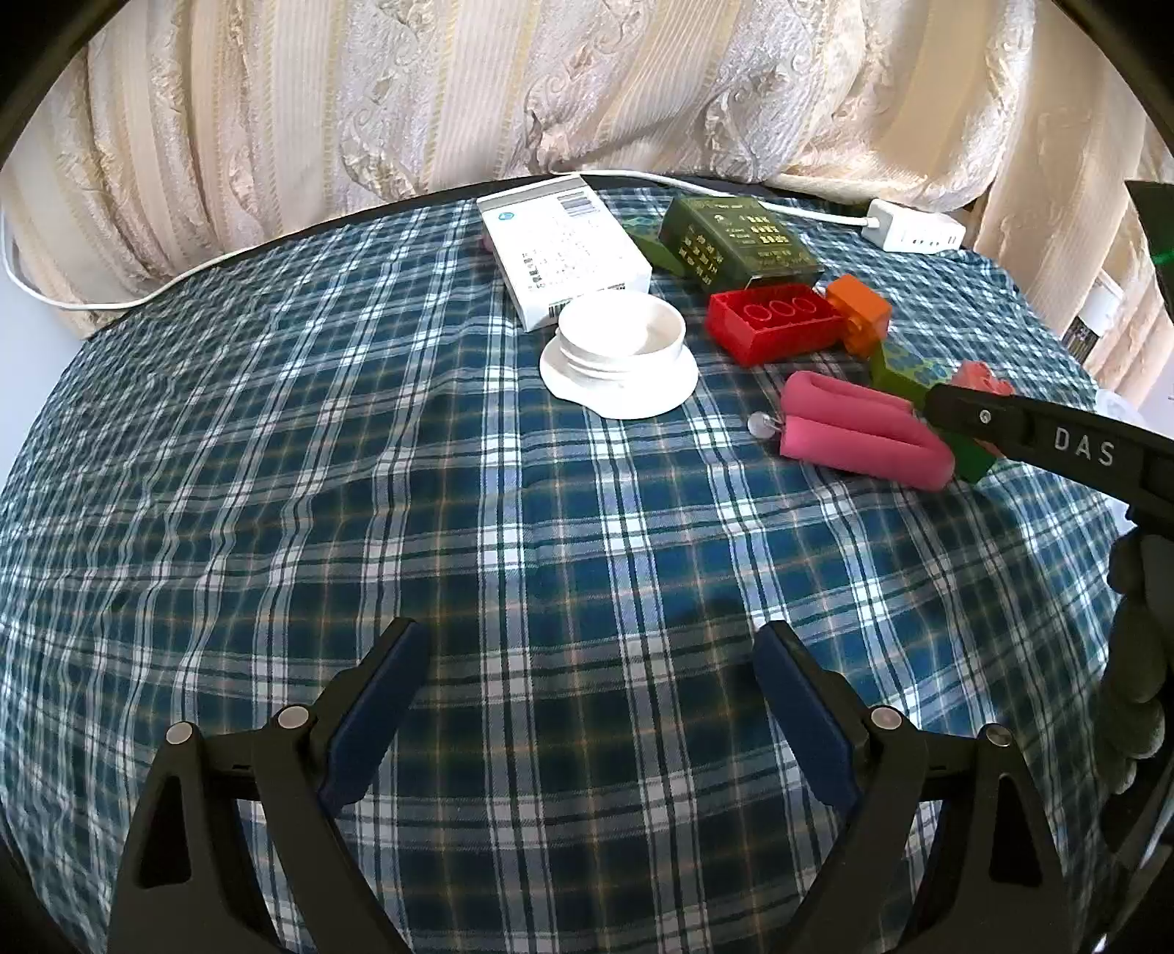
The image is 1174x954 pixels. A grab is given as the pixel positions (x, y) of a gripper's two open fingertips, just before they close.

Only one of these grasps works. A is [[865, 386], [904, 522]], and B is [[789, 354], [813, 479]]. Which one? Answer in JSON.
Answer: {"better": "A", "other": "blocked"}

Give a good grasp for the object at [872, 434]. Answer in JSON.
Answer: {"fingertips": [[862, 381], [933, 539]]}

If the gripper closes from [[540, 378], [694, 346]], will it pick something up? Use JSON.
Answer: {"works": true}

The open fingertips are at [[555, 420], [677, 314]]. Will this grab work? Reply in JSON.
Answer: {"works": true}

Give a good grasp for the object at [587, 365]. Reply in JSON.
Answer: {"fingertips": [[519, 352], [711, 368]]}

